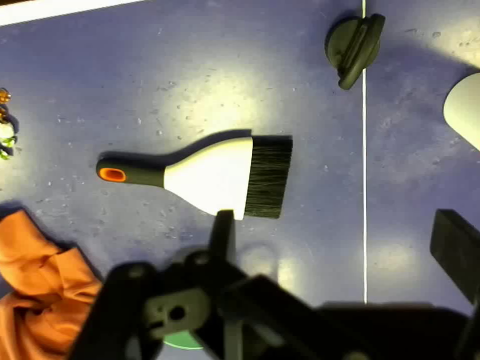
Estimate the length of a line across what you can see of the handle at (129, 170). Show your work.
Real size ≈ 9.9 cm
Opposite edges: (96, 167), (164, 175)
Size in the image = sqrt((164 - 96)^2 + (175 - 167)^2) = 68 px
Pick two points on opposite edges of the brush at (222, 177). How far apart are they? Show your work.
Real size ≈ 27.1 cm
Opposite edges: (111, 181), (287, 176)
Size in the image = sqrt((287 - 111)^2 + (181 - 176)^2) = 176 px
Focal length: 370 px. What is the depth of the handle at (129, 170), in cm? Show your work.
Depth = focal length * real size / size in the image = 370 * 9.9 / 68 = 53.9 cm
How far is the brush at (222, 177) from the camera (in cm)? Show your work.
Depth = focal length * real size / size in the image = 370 * 27.1 / 176 = 57.0 cm
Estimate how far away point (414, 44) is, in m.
0.506
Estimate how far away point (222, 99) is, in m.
0.524
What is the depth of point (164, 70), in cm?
49.5
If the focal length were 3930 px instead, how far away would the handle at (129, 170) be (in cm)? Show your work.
Depth = focal length * real size / size in the image = 3930 * 9.9 / 68 = 572.2 cm
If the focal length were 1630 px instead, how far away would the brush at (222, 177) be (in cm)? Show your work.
Depth = focal length * real size / size in the image = 1630 * 27.1 / 176 = 251.0 cm
